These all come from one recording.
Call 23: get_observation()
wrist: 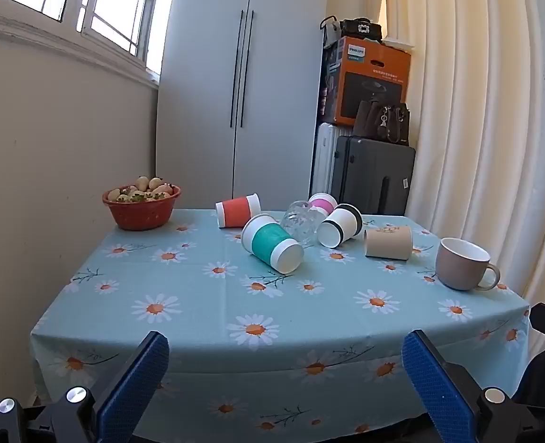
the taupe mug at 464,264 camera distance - 406 millimetres.
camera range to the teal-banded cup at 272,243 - 456 millimetres.
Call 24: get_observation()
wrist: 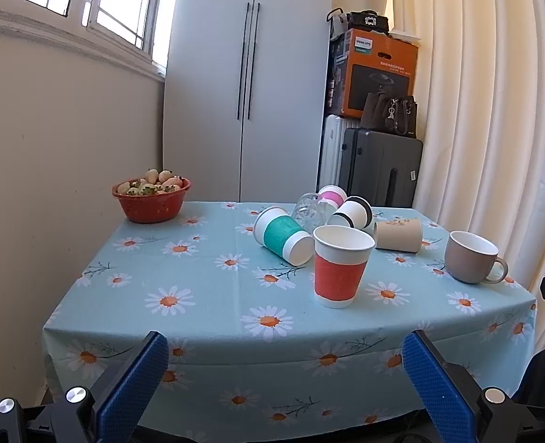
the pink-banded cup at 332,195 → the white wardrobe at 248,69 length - 1352 millimetres.
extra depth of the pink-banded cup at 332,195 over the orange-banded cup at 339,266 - 332 millimetres.
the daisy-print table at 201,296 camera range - 371 millimetres.
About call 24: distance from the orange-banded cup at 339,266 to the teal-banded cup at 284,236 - 139 millimetres.
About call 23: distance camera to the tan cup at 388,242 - 521 millimetres.
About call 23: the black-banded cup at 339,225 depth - 564 millimetres.
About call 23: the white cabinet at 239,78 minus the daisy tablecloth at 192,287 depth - 1264 millimetres.
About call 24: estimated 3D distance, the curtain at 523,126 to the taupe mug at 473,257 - 842 millimetres.
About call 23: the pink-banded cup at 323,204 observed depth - 668 millimetres.
